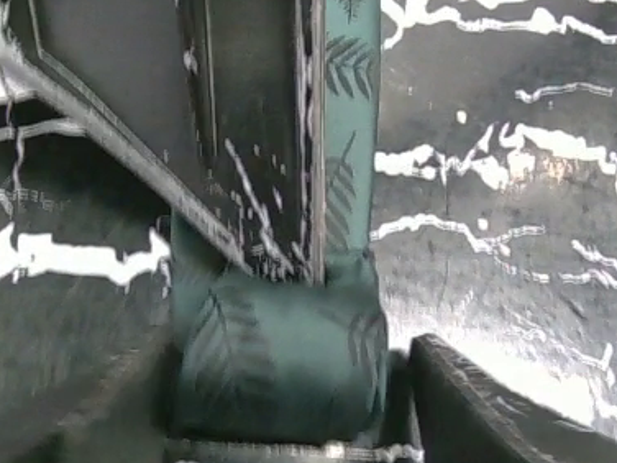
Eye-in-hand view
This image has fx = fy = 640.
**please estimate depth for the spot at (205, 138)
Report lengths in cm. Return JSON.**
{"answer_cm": 13.1}

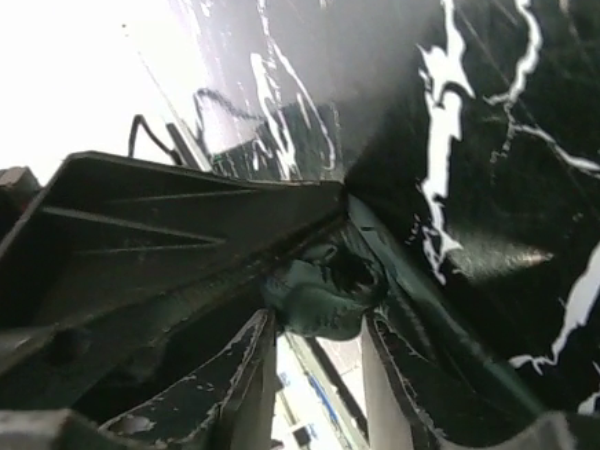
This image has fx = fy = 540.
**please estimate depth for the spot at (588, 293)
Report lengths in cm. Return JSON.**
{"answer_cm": 7.4}

